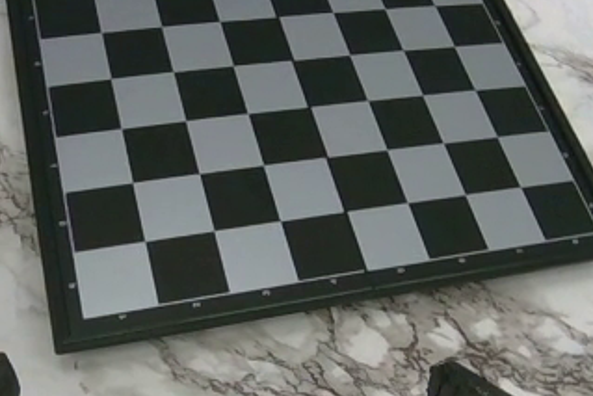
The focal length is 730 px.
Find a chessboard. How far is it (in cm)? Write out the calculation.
Position in the image: (289, 103)
Opposite edges: (25, 127), (531, 54)
Span in the image = √((531 - 25)² + (127 - 54)²) = 511 px
Real span ≈ 31.4 cm
Depth = focal length · real span / span in the image = 730 · 31.4 / 511 = 44.9 cm
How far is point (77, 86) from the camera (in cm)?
40.4
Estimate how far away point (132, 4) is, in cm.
43.7
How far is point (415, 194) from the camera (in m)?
0.40
